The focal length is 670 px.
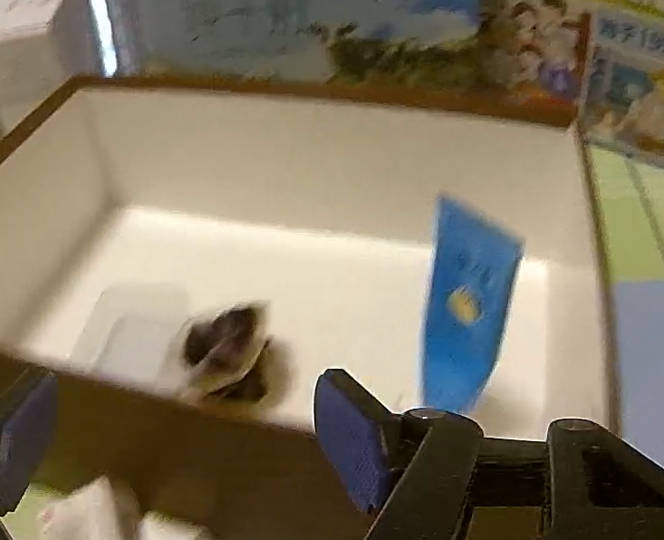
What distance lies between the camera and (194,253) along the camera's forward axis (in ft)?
1.536

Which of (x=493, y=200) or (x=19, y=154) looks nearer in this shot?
(x=19, y=154)

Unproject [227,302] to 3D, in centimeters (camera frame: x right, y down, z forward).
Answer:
(-6.7, 2.1, 43.3)

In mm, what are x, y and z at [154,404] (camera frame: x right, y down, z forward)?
(-62, 49, 234)

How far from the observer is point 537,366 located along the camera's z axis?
1.280 ft

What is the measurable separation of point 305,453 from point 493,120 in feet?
0.811

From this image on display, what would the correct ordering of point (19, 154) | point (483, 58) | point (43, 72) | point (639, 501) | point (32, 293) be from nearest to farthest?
point (639, 501)
point (19, 154)
point (32, 293)
point (43, 72)
point (483, 58)

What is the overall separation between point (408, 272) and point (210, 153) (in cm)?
15.6

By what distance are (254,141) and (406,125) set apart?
0.338 ft

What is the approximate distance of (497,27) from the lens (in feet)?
1.825

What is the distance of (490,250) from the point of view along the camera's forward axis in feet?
0.901

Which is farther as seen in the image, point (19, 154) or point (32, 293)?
point (32, 293)

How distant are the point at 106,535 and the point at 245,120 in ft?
0.901

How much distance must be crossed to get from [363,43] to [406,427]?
1.499 ft

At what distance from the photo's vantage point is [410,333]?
414mm

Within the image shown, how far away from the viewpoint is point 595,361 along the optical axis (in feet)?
0.878

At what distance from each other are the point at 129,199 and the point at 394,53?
9.40 inches

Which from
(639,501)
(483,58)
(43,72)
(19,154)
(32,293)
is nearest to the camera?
(639,501)

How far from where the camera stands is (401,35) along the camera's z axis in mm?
510

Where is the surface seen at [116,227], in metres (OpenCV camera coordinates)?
(-0.161, -0.031, 0.490)

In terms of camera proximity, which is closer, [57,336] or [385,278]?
[57,336]

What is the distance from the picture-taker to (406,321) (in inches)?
16.54

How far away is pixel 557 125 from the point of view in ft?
1.266
